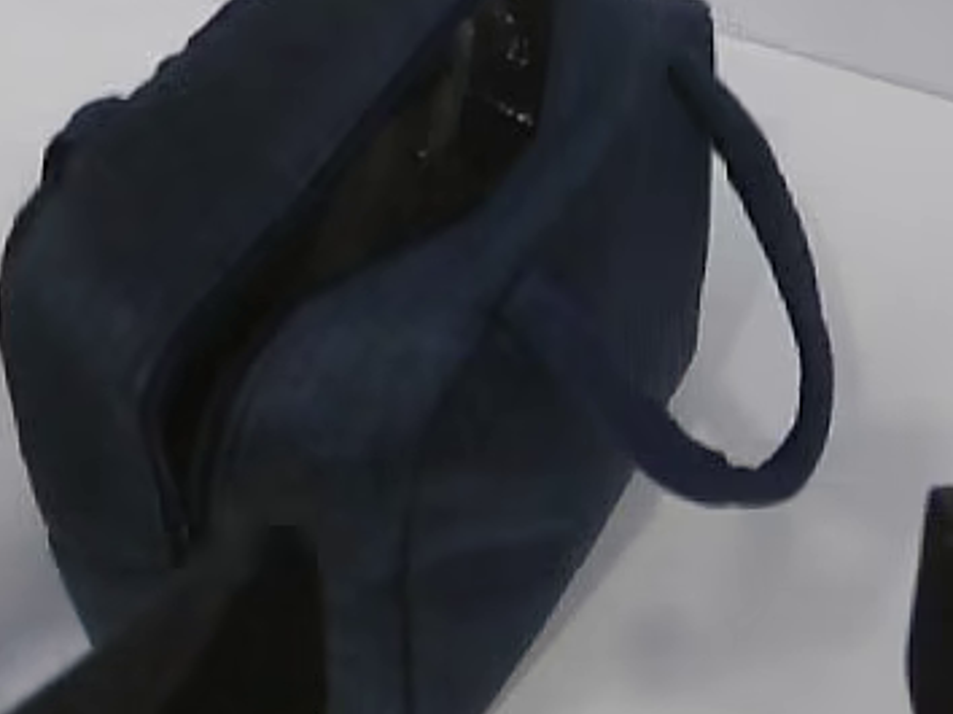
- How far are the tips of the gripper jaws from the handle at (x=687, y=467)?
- 0.204 m
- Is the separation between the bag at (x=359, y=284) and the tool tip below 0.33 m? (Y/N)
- Y
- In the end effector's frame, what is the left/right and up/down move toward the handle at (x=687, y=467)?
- right 0.022 m, down 0.097 m
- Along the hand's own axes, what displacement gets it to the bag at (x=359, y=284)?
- left 0.057 m, down 0.054 m, forward 0.193 m
